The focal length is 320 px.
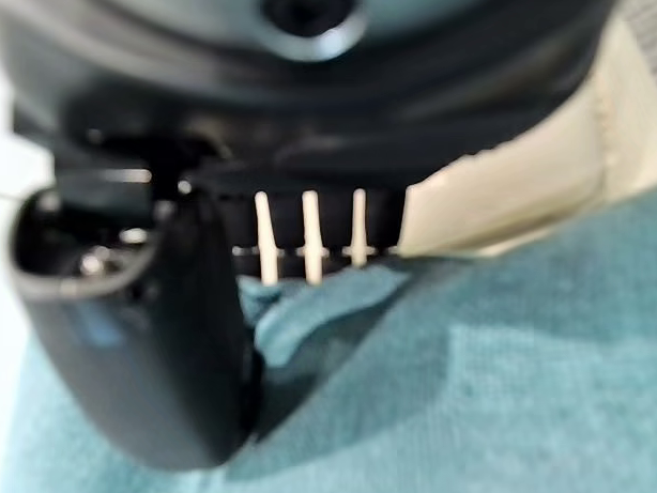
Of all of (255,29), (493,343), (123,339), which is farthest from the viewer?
(493,343)

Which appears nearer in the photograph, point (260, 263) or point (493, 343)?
point (493, 343)

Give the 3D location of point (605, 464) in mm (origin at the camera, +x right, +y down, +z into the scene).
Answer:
(58, 45, 65)

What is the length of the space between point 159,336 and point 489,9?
0.082 metres

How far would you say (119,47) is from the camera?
1.81 inches

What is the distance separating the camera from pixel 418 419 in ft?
0.299

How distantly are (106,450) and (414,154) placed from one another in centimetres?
12.3

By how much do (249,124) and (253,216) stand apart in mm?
69

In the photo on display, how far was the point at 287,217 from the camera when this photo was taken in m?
0.124

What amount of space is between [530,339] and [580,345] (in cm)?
1.1

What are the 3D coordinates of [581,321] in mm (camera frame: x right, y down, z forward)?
(63, 19, 80)

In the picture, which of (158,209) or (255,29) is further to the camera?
(158,209)

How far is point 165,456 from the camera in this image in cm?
8.8

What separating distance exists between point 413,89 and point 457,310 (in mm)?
66

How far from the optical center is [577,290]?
0.088 m

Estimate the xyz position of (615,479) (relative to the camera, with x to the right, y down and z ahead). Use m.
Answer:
(0.056, 0.045, 0.061)

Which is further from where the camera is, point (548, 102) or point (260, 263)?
point (260, 263)

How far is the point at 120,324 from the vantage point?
0.213 ft

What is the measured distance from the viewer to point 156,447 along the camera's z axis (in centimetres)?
8.6

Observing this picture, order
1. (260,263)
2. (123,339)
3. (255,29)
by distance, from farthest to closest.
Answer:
(260,263) > (123,339) > (255,29)

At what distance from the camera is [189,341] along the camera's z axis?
0.077 metres

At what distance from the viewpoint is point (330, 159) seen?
0.066 m

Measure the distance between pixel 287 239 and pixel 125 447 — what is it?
0.269 ft
